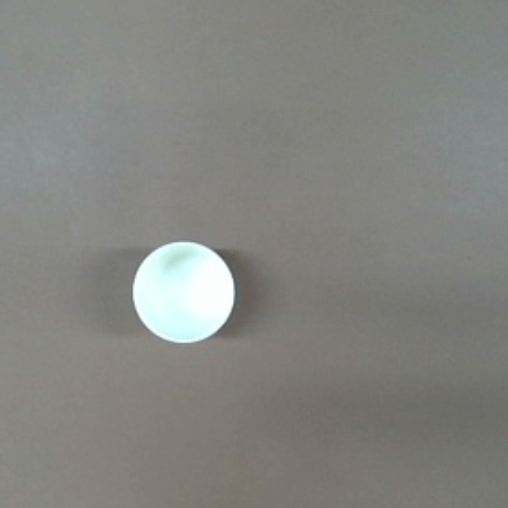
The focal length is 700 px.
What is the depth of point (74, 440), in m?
0.638
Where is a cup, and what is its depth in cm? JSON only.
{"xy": [182, 284], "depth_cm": 53.3}
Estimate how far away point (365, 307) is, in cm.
60.7
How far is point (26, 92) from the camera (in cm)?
59.2
